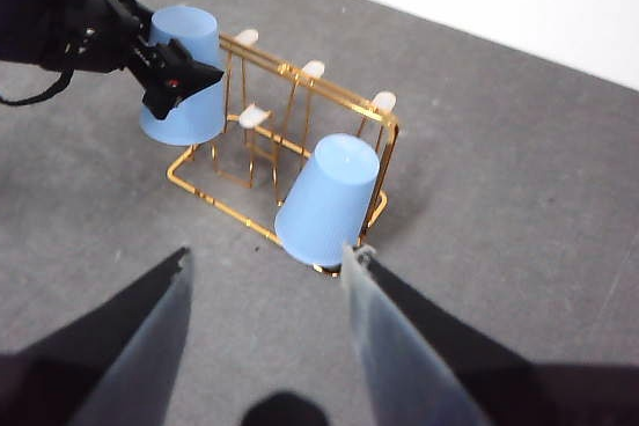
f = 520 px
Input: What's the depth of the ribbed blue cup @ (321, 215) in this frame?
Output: Around 443 mm
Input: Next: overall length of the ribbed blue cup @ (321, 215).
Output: Around 125 mm
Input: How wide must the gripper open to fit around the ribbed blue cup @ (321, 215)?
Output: Around 67 mm
